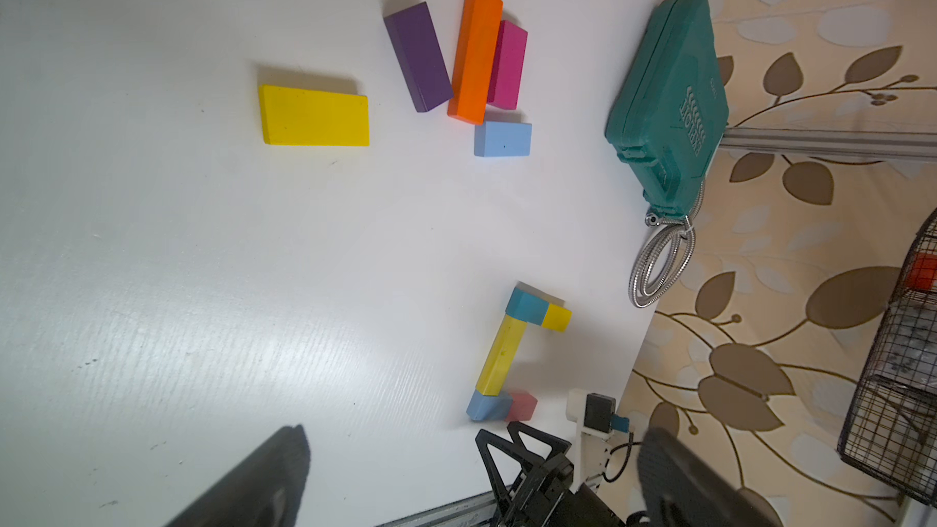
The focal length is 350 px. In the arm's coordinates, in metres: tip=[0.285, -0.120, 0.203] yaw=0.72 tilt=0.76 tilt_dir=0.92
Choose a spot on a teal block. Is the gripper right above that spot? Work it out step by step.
Teal block: pixel (527, 305)
Spot straight below the gripper: (278, 260)
Error right in the image ≈ 0.236 m
Error up in the image ≈ -0.107 m
Image right, in the arm's axes = (cos(yaw), sin(yaw)) = (cos(0.72), sin(0.72)) = (0.752, 0.659)
Image up, in the arm's axes = (-sin(yaw), cos(yaw)) = (-0.659, 0.752)
Move = error right · image right + error up · image up = 0.236 · (0.752, 0.659) + (-0.107) · (-0.659, 0.752) = (0.248, 0.075) m
Goal = tip + move = (0.285, -0.120) + (0.248, 0.075) = (0.533, -0.045) m
Length of the move = √(0.248² + 0.075²) = 0.259 m
Lined up (within 0.02 m)? 0.259 ≥ 0.02, so no
